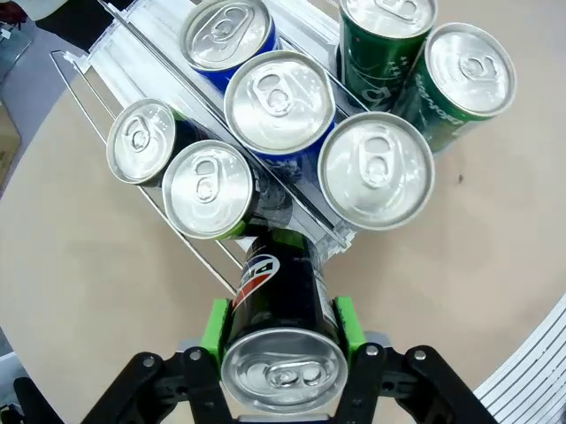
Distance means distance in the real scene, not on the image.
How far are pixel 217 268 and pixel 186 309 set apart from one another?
0.056 meters

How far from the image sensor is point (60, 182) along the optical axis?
0.322 meters

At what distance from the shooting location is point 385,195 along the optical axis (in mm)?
134

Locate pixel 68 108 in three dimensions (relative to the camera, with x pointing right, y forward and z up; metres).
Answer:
(-0.272, 0.321, 0.134)

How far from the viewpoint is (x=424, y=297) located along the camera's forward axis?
0.874 ft

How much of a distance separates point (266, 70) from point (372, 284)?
20.6cm

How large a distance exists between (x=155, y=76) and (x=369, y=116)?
260mm

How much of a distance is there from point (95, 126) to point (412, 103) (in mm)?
329

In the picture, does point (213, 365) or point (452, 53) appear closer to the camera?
point (213, 365)

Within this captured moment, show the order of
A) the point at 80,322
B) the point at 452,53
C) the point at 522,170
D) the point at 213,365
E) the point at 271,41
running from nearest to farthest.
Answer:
the point at 213,365 → the point at 452,53 → the point at 271,41 → the point at 522,170 → the point at 80,322

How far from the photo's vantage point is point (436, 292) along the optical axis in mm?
265

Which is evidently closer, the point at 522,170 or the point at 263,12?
the point at 263,12

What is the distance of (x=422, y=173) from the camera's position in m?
0.133

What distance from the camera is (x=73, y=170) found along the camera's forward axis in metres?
0.319

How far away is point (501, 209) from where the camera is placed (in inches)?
9.99

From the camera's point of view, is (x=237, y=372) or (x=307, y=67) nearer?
(x=237, y=372)

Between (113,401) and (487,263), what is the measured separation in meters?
0.305

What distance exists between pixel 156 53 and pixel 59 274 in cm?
28.9

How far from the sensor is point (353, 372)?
0.303 ft

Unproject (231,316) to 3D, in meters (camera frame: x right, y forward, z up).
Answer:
(-0.024, 0.136, -0.046)

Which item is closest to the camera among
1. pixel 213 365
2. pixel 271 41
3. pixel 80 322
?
pixel 213 365

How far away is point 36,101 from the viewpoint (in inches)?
54.11

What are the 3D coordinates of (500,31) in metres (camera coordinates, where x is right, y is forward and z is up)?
(0.233, 0.246, 0.198)
